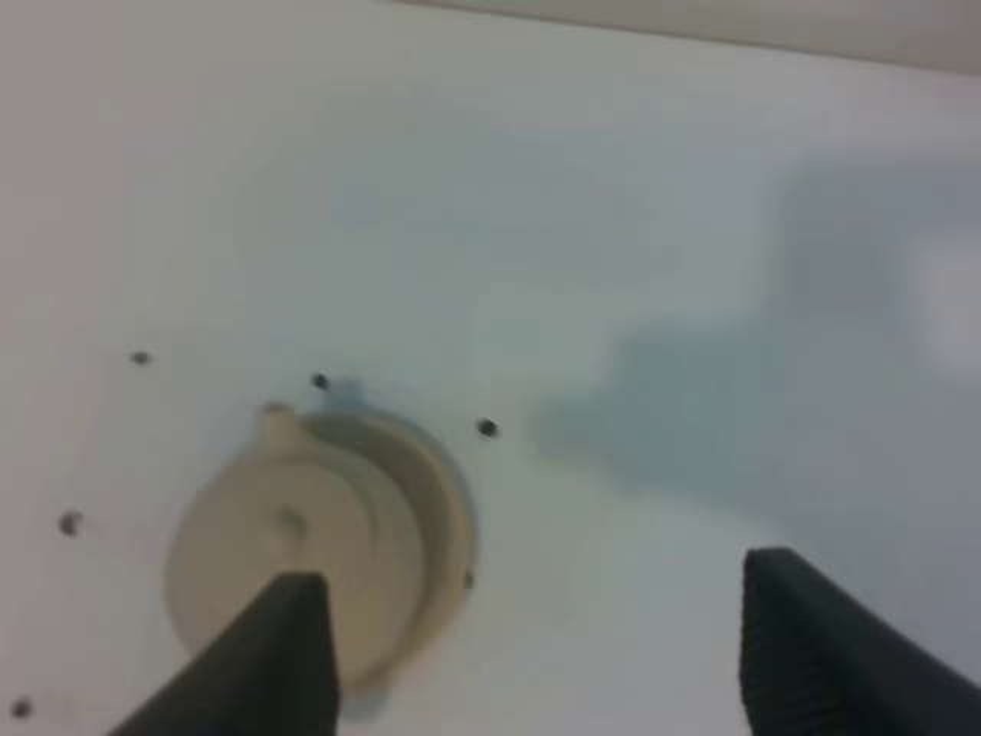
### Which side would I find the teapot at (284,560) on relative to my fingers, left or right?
left

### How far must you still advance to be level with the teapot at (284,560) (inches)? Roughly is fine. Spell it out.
six inches

